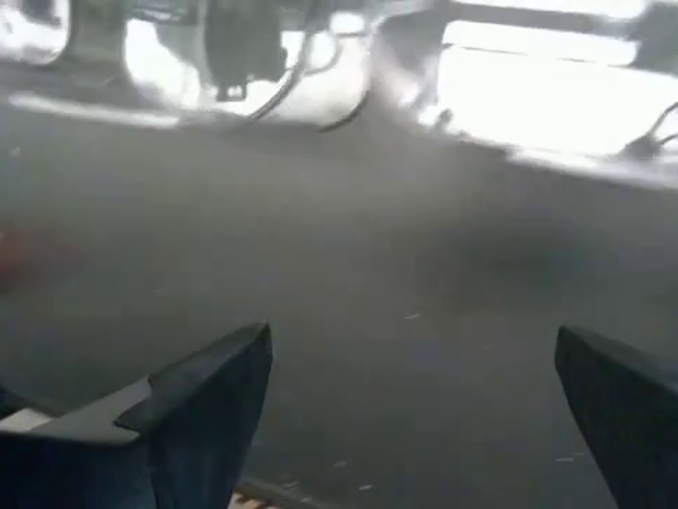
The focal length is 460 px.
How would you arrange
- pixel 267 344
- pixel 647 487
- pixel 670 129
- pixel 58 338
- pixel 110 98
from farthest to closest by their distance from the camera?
pixel 58 338 → pixel 110 98 → pixel 670 129 → pixel 267 344 → pixel 647 487

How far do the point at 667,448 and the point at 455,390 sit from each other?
0.603 ft

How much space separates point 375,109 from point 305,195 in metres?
0.060

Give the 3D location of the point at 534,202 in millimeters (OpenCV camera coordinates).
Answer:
(97, -25, 219)

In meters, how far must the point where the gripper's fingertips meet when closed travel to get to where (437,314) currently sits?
0.140

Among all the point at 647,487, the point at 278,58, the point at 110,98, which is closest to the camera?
the point at 647,487

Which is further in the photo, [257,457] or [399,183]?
[257,457]

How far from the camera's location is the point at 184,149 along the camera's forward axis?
276 millimetres

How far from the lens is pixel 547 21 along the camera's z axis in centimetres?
20.5

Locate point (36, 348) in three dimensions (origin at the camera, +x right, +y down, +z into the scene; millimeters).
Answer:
(-215, 67, 339)

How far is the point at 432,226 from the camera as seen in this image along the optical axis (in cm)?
23.7

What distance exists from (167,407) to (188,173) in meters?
0.233

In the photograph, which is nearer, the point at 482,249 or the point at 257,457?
the point at 482,249

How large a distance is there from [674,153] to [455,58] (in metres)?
0.110

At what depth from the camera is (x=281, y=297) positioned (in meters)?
0.271

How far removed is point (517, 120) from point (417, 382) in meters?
0.147

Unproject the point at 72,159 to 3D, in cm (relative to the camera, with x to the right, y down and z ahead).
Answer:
(-16.9, -6.1, 30.3)

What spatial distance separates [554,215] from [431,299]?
0.246 ft

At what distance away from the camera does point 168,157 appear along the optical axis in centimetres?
28.0

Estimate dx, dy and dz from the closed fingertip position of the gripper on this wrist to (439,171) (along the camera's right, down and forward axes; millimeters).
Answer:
(33, -61, 123)

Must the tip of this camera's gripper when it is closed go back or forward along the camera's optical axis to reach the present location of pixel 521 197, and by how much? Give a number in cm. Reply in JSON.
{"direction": "forward", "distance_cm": 11.2}

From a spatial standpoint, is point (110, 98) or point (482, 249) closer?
point (482, 249)

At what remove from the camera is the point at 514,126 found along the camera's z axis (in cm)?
21.7

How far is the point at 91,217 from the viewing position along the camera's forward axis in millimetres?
305

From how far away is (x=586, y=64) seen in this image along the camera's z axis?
0.665 feet

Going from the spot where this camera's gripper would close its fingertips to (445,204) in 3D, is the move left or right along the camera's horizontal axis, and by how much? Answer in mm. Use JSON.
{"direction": "right", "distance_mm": 37}

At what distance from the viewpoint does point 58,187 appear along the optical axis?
310 mm
